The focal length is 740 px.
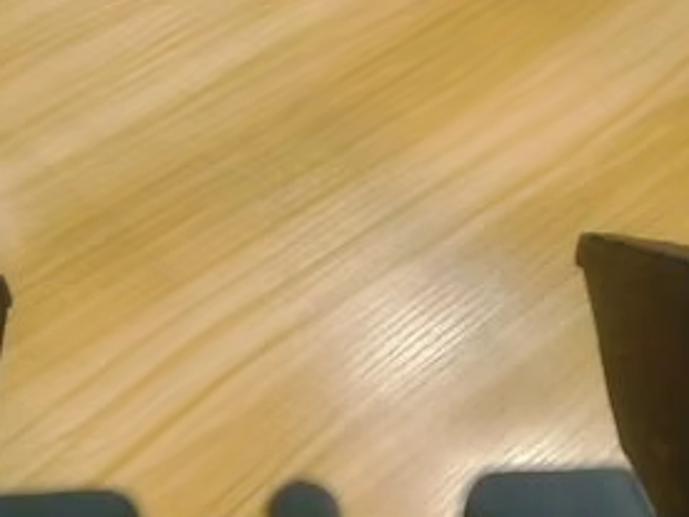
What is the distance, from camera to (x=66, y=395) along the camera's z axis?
11.26 inches

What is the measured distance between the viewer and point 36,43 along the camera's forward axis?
0.330 m

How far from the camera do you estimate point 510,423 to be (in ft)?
1.075

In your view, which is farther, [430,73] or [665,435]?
[430,73]

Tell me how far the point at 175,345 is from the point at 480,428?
137mm

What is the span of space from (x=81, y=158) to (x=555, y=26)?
9.70 inches

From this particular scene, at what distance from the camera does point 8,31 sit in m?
0.328

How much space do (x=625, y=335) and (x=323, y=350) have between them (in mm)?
213

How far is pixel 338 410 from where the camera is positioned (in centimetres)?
31.1

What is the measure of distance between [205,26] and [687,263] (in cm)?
29.7

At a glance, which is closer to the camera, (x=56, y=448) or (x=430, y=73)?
(x=56, y=448)

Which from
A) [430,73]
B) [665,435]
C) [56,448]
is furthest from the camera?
[430,73]

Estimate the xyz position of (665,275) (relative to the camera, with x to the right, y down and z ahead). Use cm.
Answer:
(4.2, 0.3, 10.2)

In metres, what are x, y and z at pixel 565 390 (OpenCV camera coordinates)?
(0.099, 0.060, 0.339)

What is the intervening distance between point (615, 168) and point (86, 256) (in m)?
0.256

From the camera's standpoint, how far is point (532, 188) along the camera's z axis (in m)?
0.368

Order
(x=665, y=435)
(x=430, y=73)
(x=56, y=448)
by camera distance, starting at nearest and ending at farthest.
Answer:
(x=665, y=435) → (x=56, y=448) → (x=430, y=73)

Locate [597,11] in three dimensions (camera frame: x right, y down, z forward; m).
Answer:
(0.130, -0.126, 0.410)

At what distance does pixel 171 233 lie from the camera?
31.8 centimetres

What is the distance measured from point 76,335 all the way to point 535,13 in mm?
278

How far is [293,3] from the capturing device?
14.50 inches

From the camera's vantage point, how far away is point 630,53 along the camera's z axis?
1.334ft
